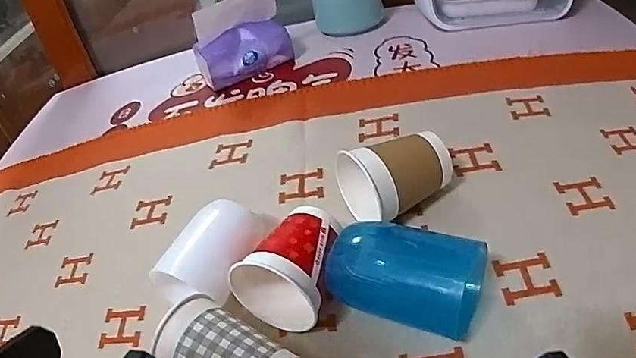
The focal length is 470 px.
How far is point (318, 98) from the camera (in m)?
0.59
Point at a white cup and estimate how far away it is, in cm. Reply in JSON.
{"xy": [224, 229], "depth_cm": 37.1}
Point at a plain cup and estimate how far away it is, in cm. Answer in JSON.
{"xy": [388, 177], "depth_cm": 36.9}
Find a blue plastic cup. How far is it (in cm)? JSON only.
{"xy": [413, 277], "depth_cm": 30.2}
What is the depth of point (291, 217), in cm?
36.0
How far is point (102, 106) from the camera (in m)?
0.73
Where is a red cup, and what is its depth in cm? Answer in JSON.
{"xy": [278, 281], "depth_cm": 33.3}
